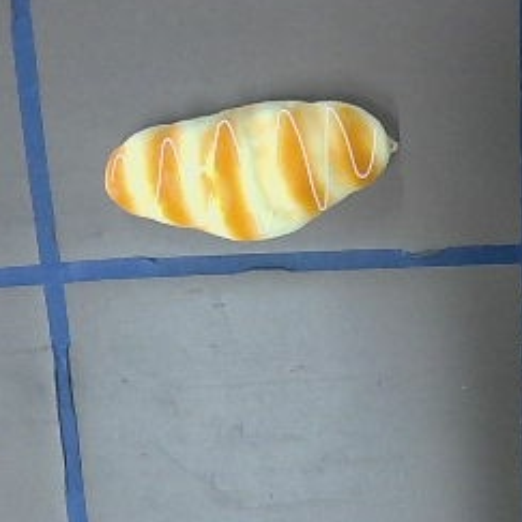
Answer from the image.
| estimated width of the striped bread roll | 62 millimeters |
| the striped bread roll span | 138 millimeters |
